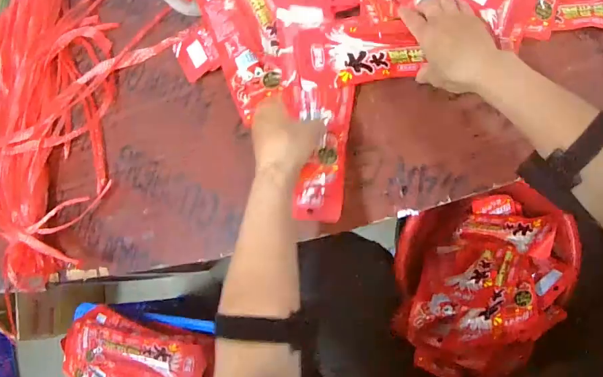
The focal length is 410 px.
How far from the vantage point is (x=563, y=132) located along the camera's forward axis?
0.29m

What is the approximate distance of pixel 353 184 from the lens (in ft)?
1.52

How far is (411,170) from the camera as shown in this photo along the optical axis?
44.2 centimetres

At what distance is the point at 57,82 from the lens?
2.109 feet

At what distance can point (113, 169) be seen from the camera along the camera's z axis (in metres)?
0.57

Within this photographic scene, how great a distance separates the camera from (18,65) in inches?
25.40

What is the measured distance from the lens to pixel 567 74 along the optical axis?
392 mm

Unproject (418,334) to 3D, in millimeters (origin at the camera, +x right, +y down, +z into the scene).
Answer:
(130, 169, 438)

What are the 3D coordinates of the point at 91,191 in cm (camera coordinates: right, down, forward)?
(-32.1, 1.4, 57.7)

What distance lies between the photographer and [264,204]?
0.36 meters

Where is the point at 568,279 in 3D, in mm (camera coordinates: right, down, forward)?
(326, 126, 428)

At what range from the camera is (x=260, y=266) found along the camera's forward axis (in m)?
0.34
